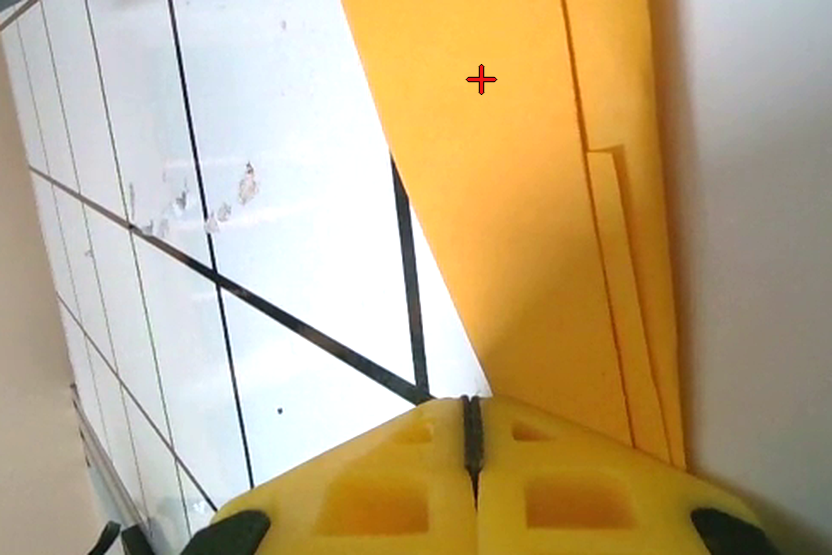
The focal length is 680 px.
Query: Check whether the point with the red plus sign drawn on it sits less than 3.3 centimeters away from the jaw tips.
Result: No
